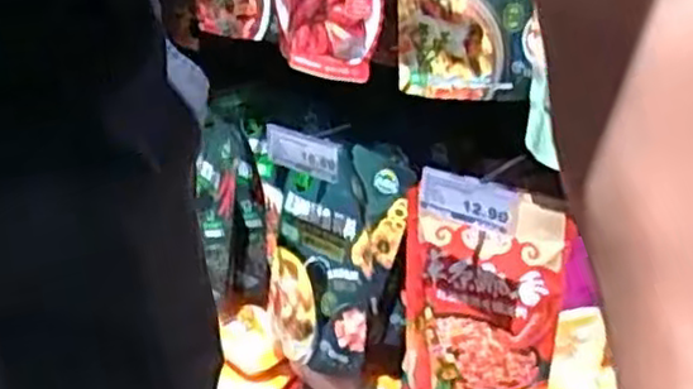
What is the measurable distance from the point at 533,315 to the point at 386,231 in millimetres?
196

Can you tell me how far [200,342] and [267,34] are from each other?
60.6 cm

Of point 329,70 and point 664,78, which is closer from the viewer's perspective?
point 664,78

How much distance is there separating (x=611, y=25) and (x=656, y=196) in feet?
0.21

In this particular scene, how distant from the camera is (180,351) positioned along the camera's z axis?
1.769 feet

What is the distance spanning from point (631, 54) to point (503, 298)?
1.947ft

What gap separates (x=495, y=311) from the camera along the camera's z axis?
891mm

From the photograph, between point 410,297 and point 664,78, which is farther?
point 410,297

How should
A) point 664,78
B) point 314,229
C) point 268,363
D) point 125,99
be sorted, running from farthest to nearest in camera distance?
point 268,363 > point 314,229 > point 125,99 > point 664,78

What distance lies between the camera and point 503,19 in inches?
33.26

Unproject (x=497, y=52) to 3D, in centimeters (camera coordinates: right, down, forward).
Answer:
(15.2, -14.5, 84.2)

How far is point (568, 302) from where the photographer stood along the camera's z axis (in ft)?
2.81

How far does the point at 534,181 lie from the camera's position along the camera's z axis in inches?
36.02

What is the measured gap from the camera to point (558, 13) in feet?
1.09

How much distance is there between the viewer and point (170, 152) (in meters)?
0.51

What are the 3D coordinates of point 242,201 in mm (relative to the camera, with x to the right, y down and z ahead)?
(-138, 9, 1087)

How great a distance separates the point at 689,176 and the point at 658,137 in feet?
0.06

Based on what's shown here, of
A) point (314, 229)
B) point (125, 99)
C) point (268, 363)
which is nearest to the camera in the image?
point (125, 99)

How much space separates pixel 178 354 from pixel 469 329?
43.2cm

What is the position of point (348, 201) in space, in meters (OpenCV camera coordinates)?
(0.001, 0.007, 0.948)

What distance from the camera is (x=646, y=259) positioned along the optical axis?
323mm

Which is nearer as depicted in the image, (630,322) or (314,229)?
(630,322)

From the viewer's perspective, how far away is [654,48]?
31.2 cm
